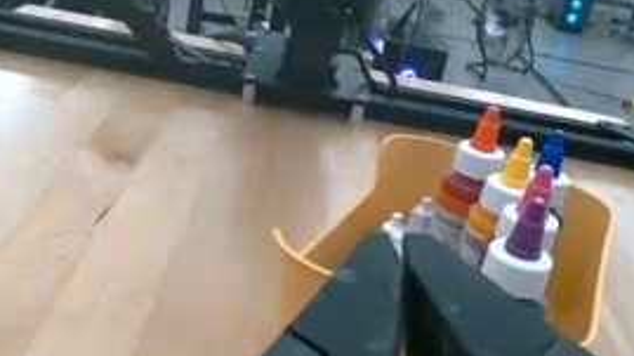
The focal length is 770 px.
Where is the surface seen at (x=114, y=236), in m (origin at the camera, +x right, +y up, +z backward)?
(-0.122, -0.035, -0.464)

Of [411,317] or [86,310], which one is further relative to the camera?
[86,310]

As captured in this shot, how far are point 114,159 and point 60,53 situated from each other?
239 mm

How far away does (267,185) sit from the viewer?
1.883 feet

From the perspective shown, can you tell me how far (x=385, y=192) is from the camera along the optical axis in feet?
1.512

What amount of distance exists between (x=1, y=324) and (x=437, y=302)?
0.334 metres

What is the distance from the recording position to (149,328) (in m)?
0.388

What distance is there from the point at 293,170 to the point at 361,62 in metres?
0.199

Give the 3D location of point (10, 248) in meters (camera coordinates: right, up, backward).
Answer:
(-0.172, -0.040, -0.431)

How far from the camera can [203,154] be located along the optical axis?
0.602m

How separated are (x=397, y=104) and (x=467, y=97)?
0.110 meters

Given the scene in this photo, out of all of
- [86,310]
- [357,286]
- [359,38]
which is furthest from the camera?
[359,38]

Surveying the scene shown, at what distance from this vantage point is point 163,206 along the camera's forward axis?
511 mm

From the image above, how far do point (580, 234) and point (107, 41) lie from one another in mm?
530

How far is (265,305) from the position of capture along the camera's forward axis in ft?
1.406

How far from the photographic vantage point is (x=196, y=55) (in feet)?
2.523

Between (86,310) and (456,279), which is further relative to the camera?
(86,310)

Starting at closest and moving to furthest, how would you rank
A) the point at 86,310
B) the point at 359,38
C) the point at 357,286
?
1. the point at 357,286
2. the point at 86,310
3. the point at 359,38

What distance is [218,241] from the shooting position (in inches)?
18.98

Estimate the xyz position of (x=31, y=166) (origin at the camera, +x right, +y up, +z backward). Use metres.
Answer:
(-0.197, 0.008, -0.528)

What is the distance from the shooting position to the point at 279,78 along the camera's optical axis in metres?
0.743

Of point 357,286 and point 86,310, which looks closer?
point 357,286

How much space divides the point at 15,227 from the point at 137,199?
86 mm
